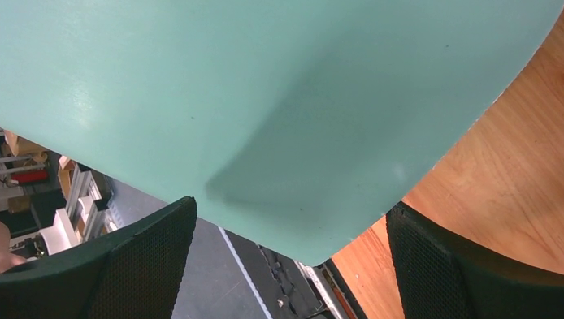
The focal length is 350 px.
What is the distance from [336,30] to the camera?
0.098 meters

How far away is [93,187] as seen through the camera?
2.873 ft

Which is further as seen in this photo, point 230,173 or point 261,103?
point 230,173

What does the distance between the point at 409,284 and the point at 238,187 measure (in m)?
0.072

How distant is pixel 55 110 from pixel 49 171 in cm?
522.4

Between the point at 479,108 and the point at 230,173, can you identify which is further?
the point at 230,173

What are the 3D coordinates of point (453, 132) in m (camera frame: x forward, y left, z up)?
(0.109, -0.055, 0.009)

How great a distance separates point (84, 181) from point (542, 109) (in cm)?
94.9

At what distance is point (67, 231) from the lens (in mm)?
1017

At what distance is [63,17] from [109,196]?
779mm

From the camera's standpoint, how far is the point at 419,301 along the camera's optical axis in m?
0.104

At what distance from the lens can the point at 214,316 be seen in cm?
57.8

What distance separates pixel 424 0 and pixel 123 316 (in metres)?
0.115

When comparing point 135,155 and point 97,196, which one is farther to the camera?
point 97,196

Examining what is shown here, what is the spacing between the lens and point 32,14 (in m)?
0.116

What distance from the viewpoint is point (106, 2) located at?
0.350 feet

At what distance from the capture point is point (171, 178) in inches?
5.74

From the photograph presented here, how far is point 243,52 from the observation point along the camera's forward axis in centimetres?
10.7

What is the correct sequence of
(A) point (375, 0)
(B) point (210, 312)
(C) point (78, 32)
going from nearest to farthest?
(A) point (375, 0) → (C) point (78, 32) → (B) point (210, 312)

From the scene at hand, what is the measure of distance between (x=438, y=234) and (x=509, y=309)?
1.68 inches

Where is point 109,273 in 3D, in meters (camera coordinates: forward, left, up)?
(0.087, 0.042, -0.028)

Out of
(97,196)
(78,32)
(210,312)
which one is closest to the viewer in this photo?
(78,32)

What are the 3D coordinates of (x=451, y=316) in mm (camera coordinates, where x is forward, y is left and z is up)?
(81, -41, -38)
